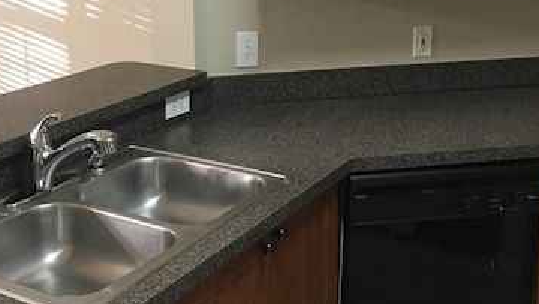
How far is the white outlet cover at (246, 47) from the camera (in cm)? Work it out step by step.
Edges: (246, 31), (246, 68)
True span ≈ 13.2 cm
Span in pixels = 68 − 31 = 37 px
Focal length ≈ 770 px
Distance from the camera = focal length × true span ÷ span in pixels = 770 × 13.2 ÷ 37 = 274.7 cm
